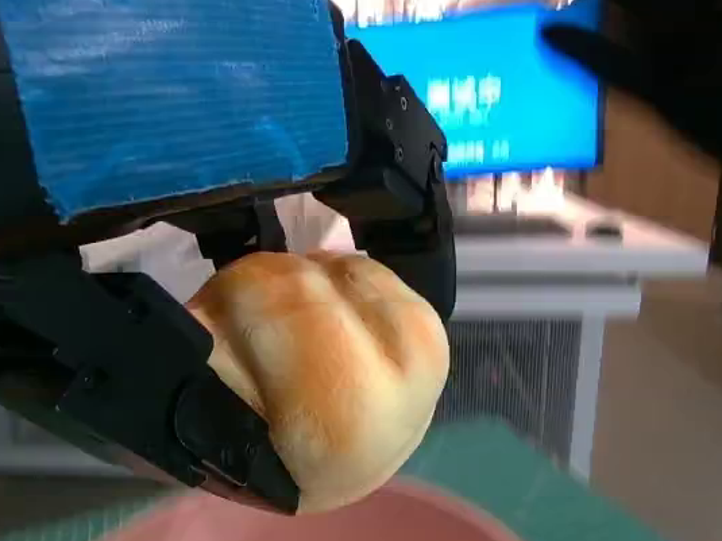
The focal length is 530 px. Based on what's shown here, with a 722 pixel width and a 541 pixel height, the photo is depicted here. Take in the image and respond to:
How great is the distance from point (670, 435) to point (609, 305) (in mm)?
829

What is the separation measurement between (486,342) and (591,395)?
11.38 inches

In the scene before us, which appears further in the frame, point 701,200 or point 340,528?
point 701,200

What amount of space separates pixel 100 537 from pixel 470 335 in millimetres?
1058

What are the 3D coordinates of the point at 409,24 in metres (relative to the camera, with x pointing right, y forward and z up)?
(0.099, 1.071, 0.501)

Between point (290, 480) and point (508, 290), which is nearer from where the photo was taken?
point (290, 480)

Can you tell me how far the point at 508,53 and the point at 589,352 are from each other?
71.9 centimetres

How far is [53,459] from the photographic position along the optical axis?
4.869ft

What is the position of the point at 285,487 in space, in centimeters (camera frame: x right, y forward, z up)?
(-1.8, 12.4, -5.1)

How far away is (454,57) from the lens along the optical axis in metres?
1.072

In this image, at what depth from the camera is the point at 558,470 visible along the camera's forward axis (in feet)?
1.375

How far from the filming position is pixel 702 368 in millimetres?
1953

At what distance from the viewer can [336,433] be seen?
124mm

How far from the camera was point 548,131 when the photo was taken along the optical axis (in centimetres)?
107.5

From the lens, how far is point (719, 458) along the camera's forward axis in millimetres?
1463

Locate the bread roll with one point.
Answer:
[329, 374]

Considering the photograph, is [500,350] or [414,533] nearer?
[414,533]

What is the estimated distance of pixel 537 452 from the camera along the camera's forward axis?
44.2 centimetres
